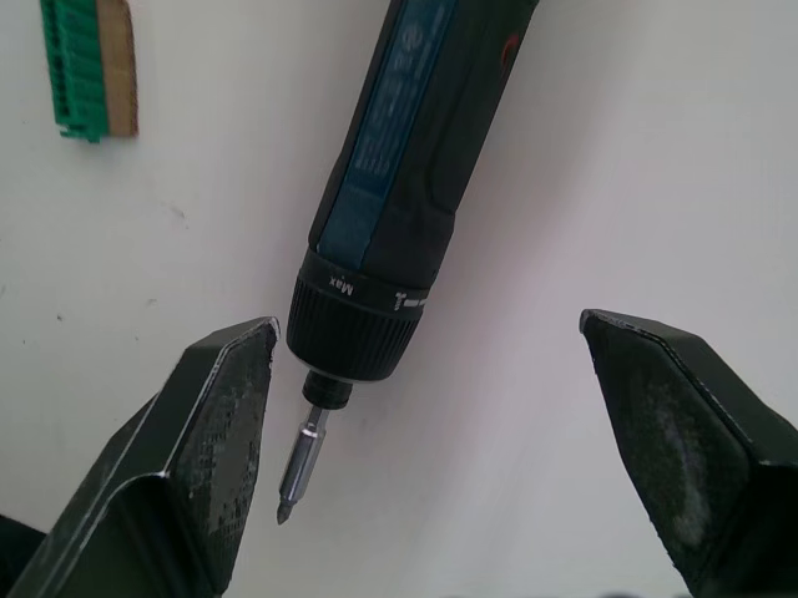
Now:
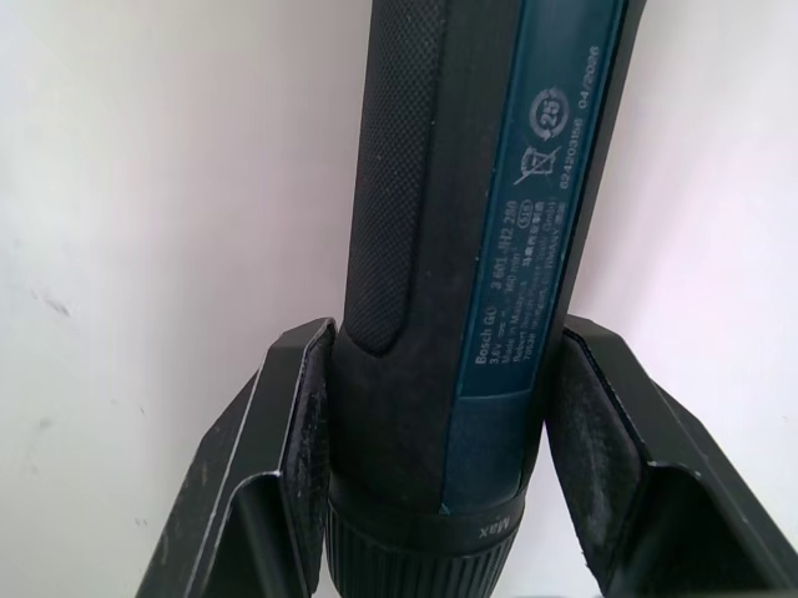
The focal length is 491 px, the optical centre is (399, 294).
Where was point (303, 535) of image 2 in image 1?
on the gripper
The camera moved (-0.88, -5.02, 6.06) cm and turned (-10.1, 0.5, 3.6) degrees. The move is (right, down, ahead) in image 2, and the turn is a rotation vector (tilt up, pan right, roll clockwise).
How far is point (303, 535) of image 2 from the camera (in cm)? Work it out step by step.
In image 1: it moves with the camera, so can't triangulate
Depth by eye ~ 6.8 cm
